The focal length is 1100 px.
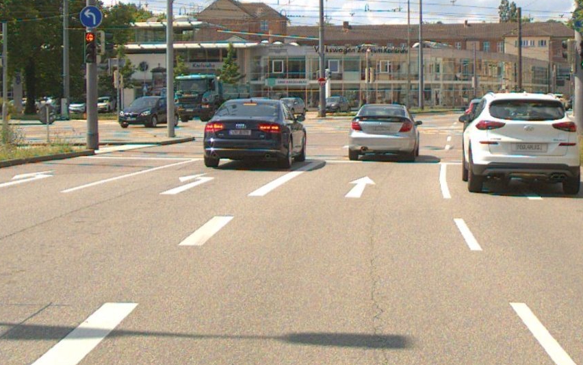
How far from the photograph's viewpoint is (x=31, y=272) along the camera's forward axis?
388 inches

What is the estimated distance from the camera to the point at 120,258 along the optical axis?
10.7m

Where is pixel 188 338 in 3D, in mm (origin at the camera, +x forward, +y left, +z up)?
(7191, 657, -948)

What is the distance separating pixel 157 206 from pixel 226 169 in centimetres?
808

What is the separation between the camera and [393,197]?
57.6ft

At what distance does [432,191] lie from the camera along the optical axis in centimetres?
1882

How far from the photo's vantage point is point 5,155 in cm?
2385

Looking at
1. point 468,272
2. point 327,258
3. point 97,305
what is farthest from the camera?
point 327,258

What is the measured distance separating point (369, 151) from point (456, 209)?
11706mm

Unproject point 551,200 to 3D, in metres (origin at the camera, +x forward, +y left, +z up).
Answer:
(17.21, -4.07, -0.27)

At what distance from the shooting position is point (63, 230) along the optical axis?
504 inches

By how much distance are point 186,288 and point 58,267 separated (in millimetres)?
1649

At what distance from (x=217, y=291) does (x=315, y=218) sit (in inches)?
216

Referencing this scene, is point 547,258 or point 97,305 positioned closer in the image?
point 97,305

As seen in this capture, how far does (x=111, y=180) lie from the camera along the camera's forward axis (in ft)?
66.4

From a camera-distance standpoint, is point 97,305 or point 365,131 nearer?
point 97,305

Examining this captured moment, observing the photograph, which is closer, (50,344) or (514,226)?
(50,344)

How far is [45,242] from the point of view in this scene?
38.7 feet

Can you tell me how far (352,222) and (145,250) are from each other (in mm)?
3539

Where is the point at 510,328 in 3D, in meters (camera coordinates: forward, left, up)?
(7.64, -1.51, -0.96)

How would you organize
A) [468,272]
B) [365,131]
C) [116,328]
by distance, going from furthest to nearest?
1. [365,131]
2. [468,272]
3. [116,328]

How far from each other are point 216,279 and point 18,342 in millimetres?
2743

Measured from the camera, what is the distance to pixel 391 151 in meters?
27.1
